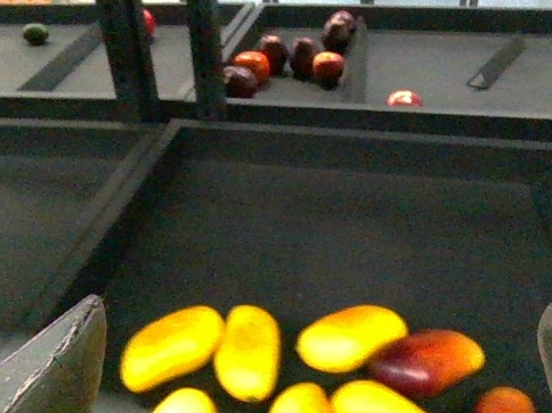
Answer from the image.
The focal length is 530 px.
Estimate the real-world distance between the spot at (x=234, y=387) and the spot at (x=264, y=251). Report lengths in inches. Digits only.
10.4
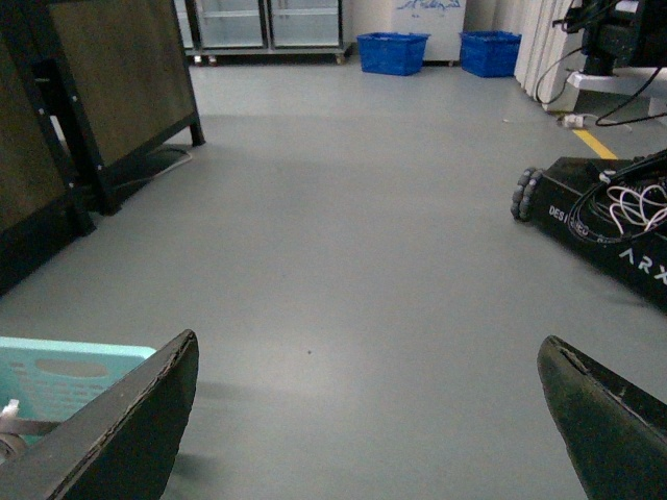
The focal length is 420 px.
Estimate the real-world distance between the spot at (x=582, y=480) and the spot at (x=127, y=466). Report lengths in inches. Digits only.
3.5
